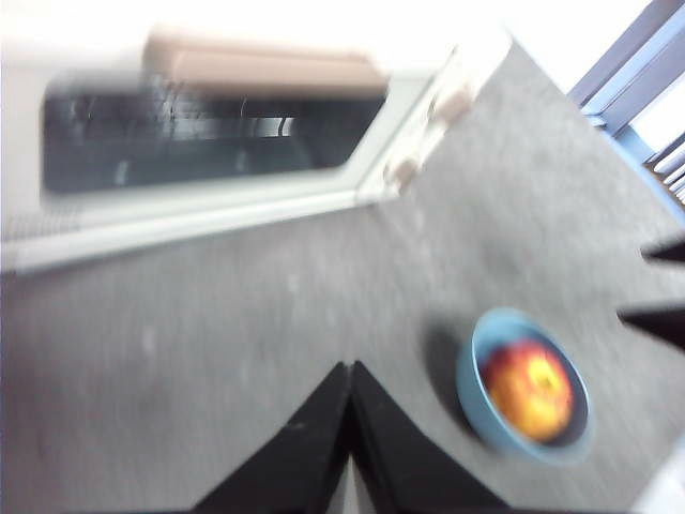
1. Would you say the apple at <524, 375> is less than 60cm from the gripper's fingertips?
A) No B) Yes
B
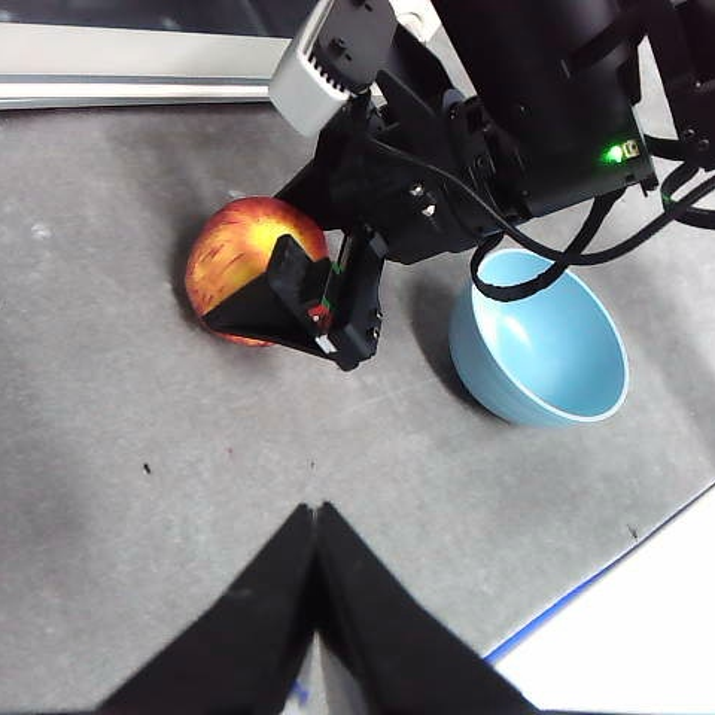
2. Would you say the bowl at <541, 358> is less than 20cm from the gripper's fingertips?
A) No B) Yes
A
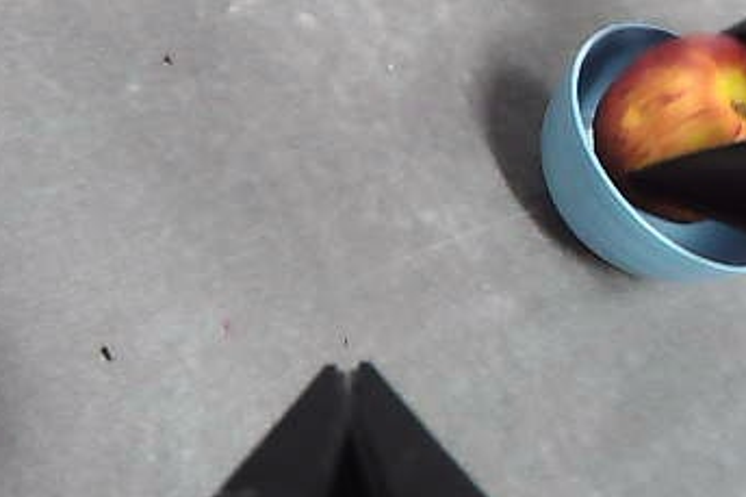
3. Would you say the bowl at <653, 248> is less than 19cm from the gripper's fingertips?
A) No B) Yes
A
